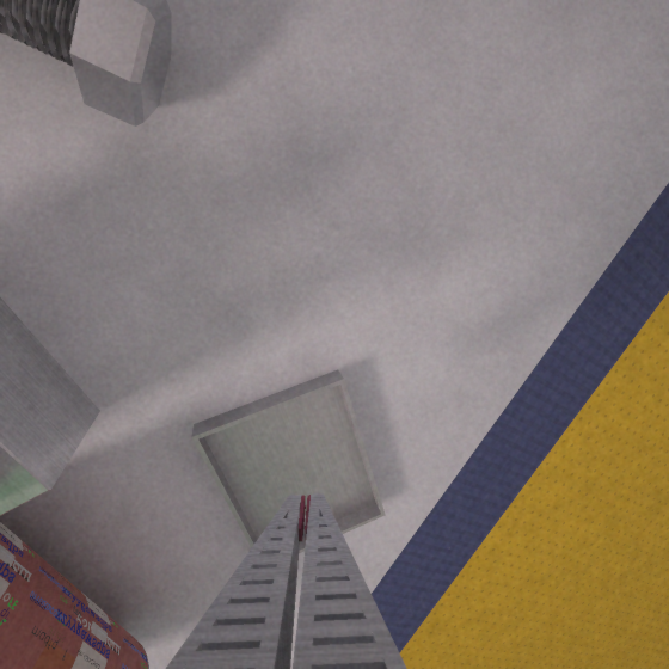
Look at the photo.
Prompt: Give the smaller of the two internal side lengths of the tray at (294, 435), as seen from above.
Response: Roughly 0.067m

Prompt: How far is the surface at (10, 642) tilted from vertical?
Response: Roughly 18 deg

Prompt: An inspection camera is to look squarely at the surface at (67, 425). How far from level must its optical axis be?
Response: Roughly 0 deg

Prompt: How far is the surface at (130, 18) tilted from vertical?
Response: Roughly 90 deg

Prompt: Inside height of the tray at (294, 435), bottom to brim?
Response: Roughly 0.008m

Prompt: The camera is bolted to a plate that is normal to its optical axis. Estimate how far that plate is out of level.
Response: Roughly 24 deg

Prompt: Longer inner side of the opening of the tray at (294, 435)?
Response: Roughly 0.087m

